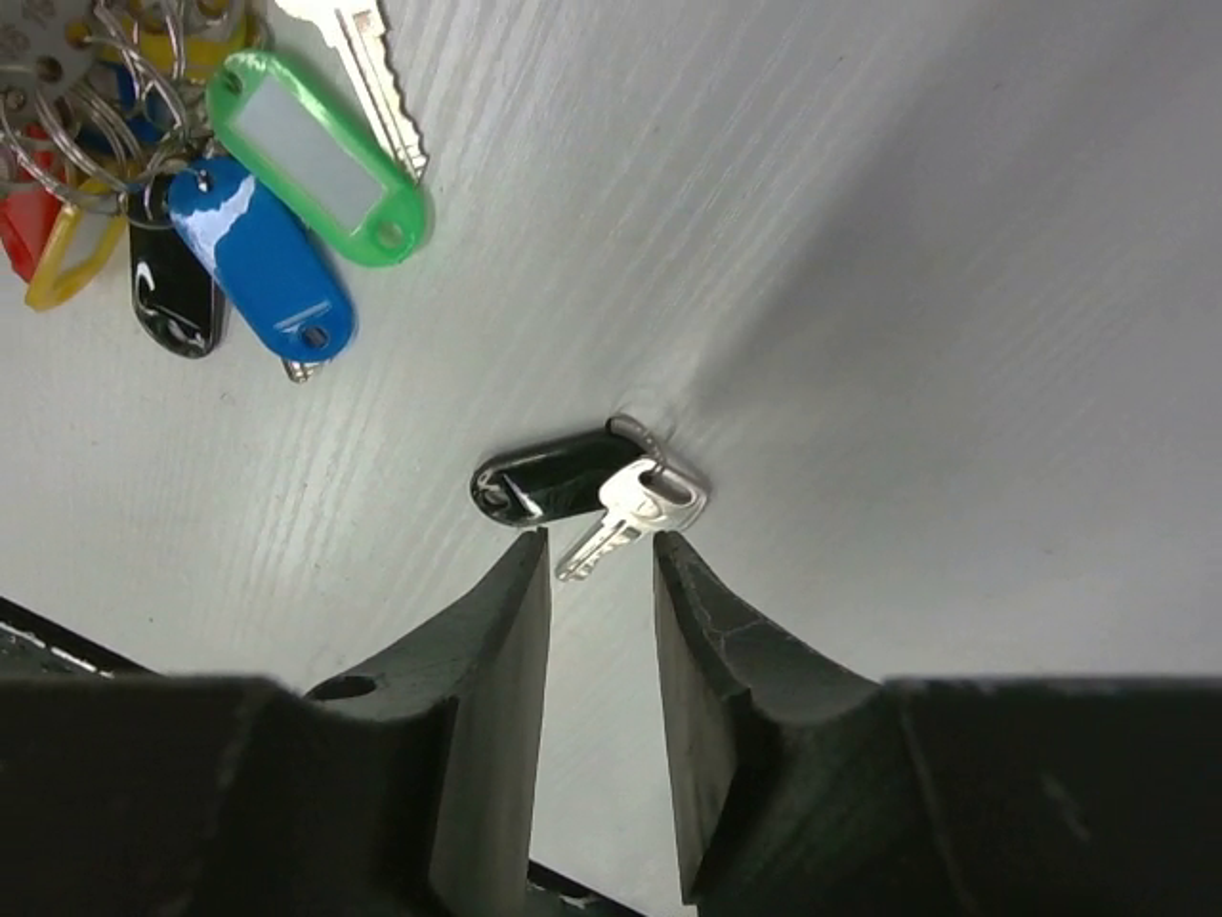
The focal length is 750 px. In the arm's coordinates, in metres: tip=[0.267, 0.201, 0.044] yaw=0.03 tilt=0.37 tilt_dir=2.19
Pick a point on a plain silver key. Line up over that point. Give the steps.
Plain silver key: at (646, 497)
Going straight down, the gripper lands at: (630, 459)
Error right in the picture: about 0.004 m
Error up in the picture: about -0.011 m
Picture right, in the arm's axes = (cos(yaw), sin(yaw)) = (cos(0.03), sin(0.03)) = (1.000, 0.030)
Picture up, in the arm's axes = (-sin(yaw), cos(yaw)) = (-0.030, 1.000)
Move = error right * picture right + error up * picture up = 0.004 * (1.000, 0.030) + (-0.011) * (-0.030, 1.000) = (0.004, -0.011) m
Target = tip + move = (0.267, 0.201) + (0.004, -0.011) = (0.271, 0.190) m
Length of the move = sqrt(0.004^2 + (-0.011)^2) = 0.012 m
Lined up already (within 0.02 m)? 0.012 < 0.02, so yes
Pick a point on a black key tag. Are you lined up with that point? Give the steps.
Black key tag: at (545, 482)
Going straight down, the gripper lands at: (630, 459)
Error right in the picture: about -0.021 m
Error up in the picture: about -0.008 m
Picture right, in the arm's axes = (cos(yaw), sin(yaw)) = (cos(0.03), sin(0.03)) = (1.000, 0.030)
Picture up, in the arm's axes = (-sin(yaw), cos(yaw)) = (-0.030, 1.000)
Move = error right * picture right + error up * picture up = -0.021 * (1.000, 0.030) + (-0.008) * (-0.030, 1.000) = (-0.021, -0.009) m
Target = tip + move = (0.267, 0.201) + (-0.021, -0.009) = (0.246, 0.192) m
Length of the move = sqrt((-0.021)^2 + (-0.009)^2) = 0.023 m
Lined up (within 0.02 m)? 0.023 >= 0.02, so no
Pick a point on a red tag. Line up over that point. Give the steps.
Red tag: at (31, 209)
Going straight down, the gripper lands at: (630, 459)
Error right in the picture: about -0.132 m
Error up in the picture: about 0.053 m
Picture right, in the arm's axes = (cos(yaw), sin(yaw)) = (cos(0.03), sin(0.03)) = (1.000, 0.030)
Picture up, in the arm's axes = (-sin(yaw), cos(yaw)) = (-0.030, 1.000)
Move = error right * picture right + error up * picture up = -0.132 * (1.000, 0.030) + 0.053 * (-0.030, 1.000) = (-0.134, 0.049) m
Target = tip + move = (0.267, 0.201) + (-0.134, 0.049) = (0.133, 0.250) m
Length of the move = sqrt((-0.134)^2 + 0.049^2) = 0.143 m
Lined up already (within 0.02 m)? 0.143 >= 0.02, so no
